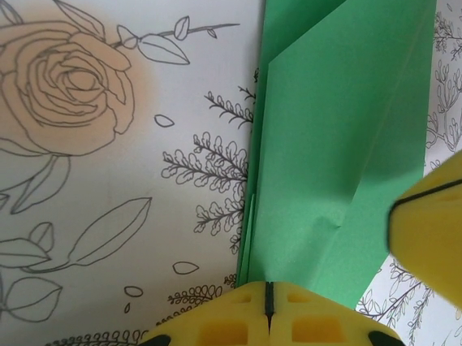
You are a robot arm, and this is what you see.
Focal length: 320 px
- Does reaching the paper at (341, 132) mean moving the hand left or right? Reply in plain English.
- With the gripper as reference, the paper at (341, 132) sits to the right.
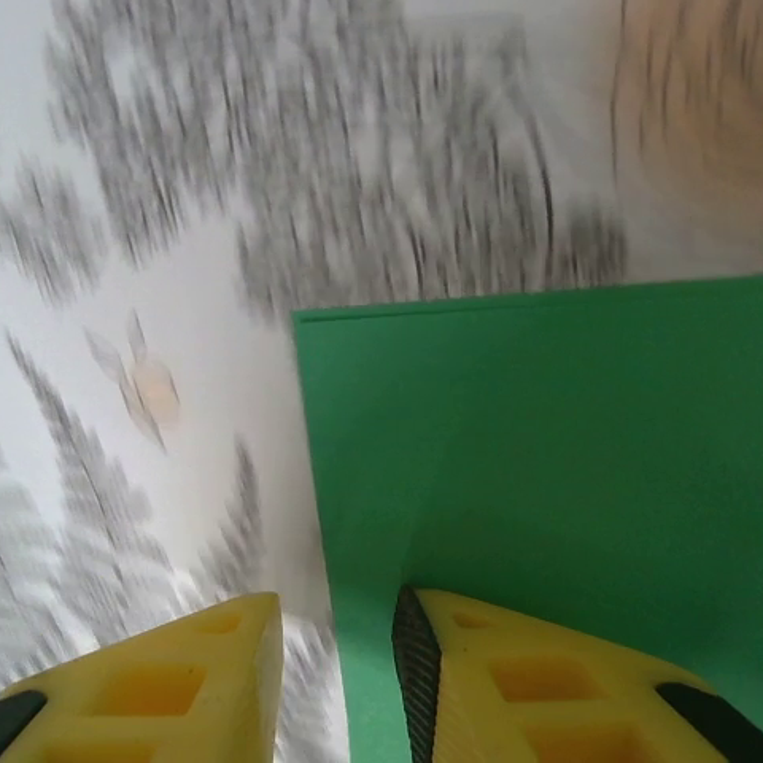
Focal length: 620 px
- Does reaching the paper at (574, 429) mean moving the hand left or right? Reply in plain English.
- With the gripper as reference, the paper at (574, 429) sits to the right.
